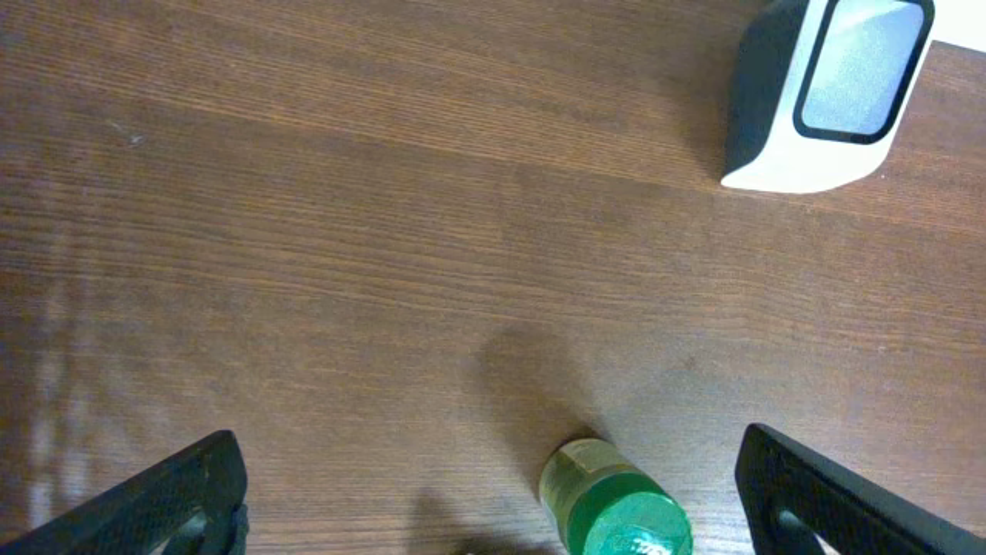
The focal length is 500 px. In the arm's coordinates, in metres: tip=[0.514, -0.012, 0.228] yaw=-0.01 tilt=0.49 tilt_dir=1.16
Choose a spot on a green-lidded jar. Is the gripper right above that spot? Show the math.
Green-lidded jar: at (618, 517)
Going straight down, the gripper lands at: (419, 325)
Gap right in the picture ≈ 0.104 m
Gap up in the picture ≈ -0.097 m
Picture right, in the arm's axes = (cos(yaw), sin(yaw)) = (cos(-0.01), sin(-0.01)) = (1.000, -0.010)
Picture up, in the arm's axes = (-sin(yaw), cos(yaw)) = (0.010, 1.000)
Move = gap right * picture right + gap up * picture up = 0.104 * (1.000, -0.010) + (-0.097) * (0.010, 1.000) = (0.103, -0.098) m
Goal = tip + move = (0.514, -0.012) + (0.103, -0.098) = (0.617, -0.110) m
Length of the move = sqrt(0.103^2 + (-0.098)^2) = 0.142 m
Lined up (within 0.02 m)? 0.142 >= 0.02, so no
